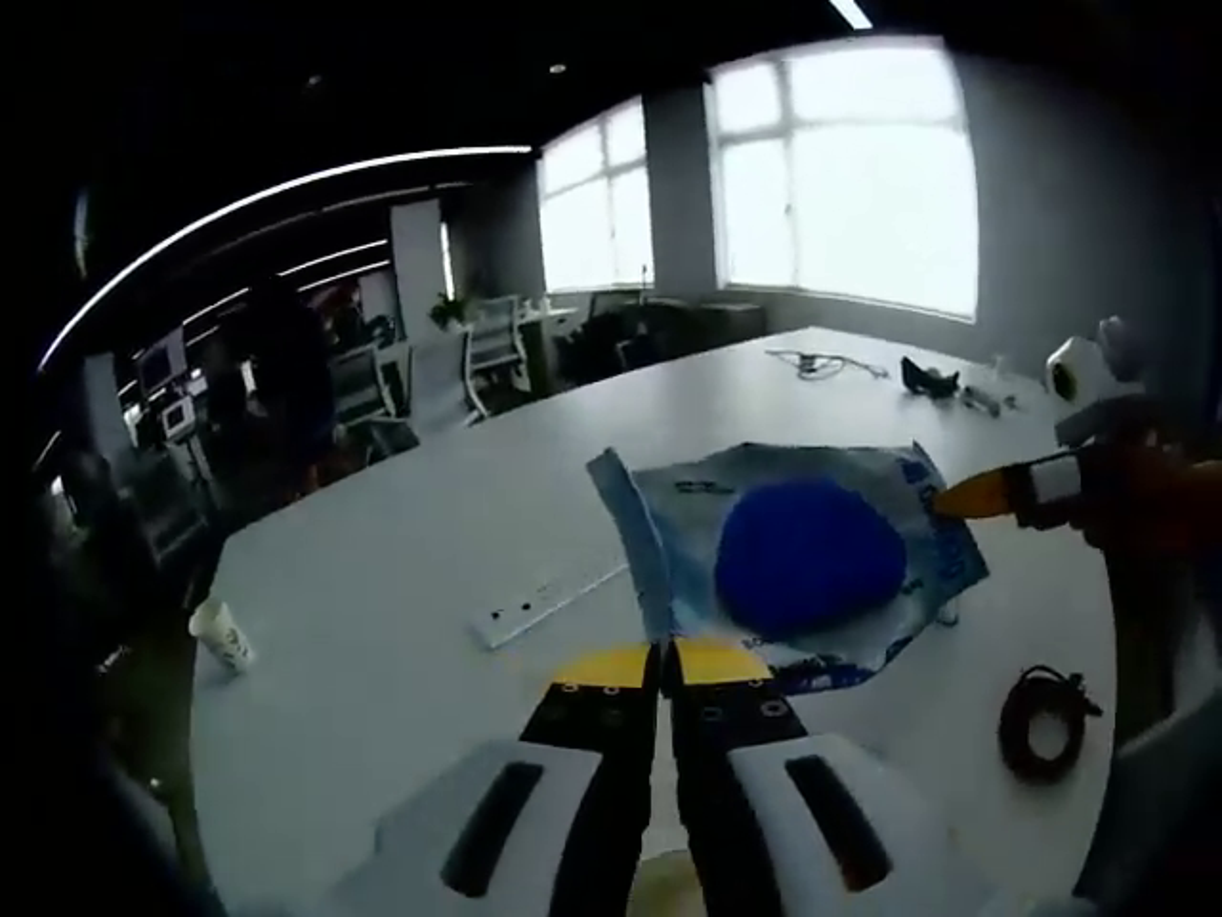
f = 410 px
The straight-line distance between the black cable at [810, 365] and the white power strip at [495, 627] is 107.3 cm.
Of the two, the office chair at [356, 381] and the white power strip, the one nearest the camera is the white power strip.
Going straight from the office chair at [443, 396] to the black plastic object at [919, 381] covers 200.5 cm.
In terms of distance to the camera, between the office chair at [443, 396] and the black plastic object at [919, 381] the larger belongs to the office chair.
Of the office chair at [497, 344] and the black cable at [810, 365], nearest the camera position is the black cable.
